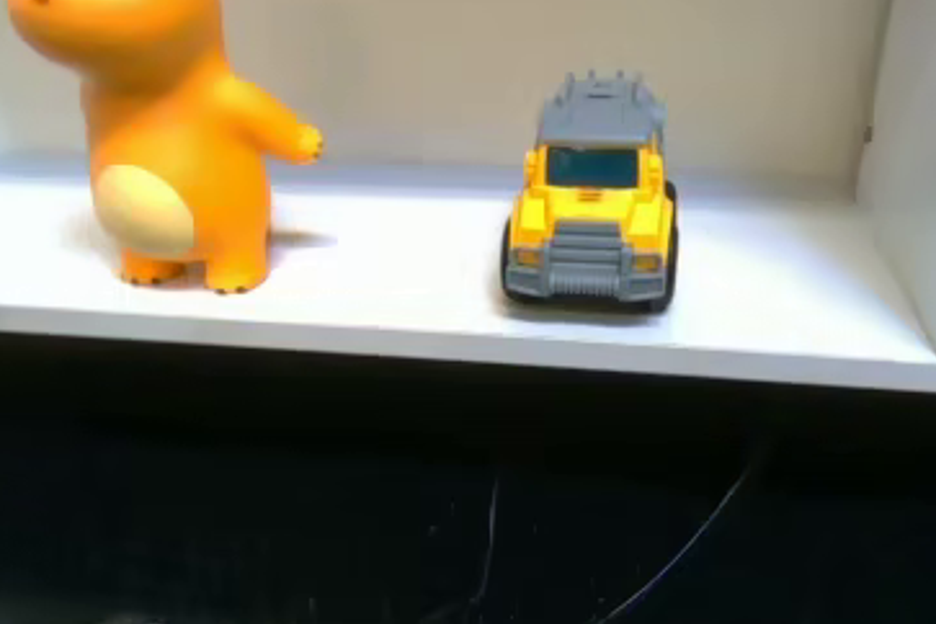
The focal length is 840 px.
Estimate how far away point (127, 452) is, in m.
0.397
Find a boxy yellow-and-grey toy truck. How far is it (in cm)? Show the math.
Pixel: (591, 197)
Endpoints: (525, 183), (674, 197)
Apparent span = √((674 − 525)² + (197 − 183)²) = 150 px
Real span ≈ 5.3 cm
Depth = focal length × real span / apparent span = 840 × 5.3 / 150 = 29.7 cm
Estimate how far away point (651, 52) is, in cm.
42.0
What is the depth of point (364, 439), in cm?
40.2
